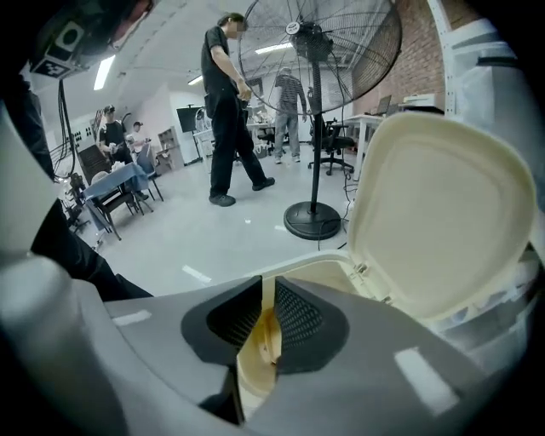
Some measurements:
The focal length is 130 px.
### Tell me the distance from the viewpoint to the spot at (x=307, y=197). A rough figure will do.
1.21m.

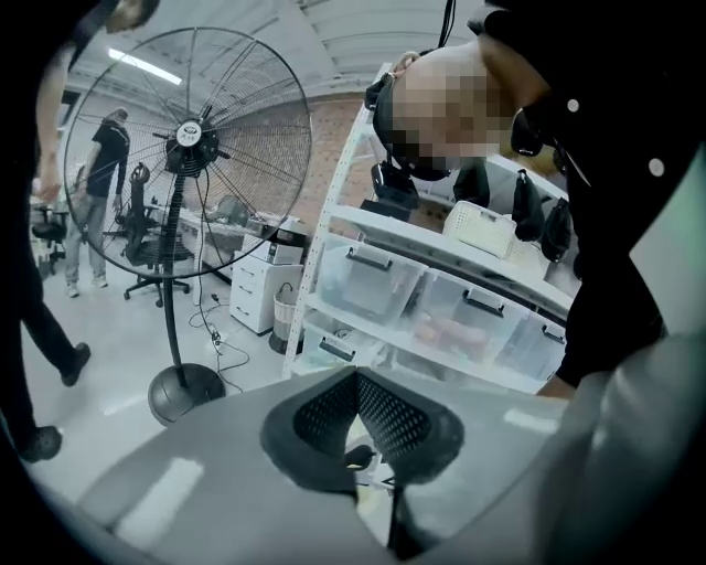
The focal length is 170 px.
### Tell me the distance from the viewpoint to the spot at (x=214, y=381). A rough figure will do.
0.65m.

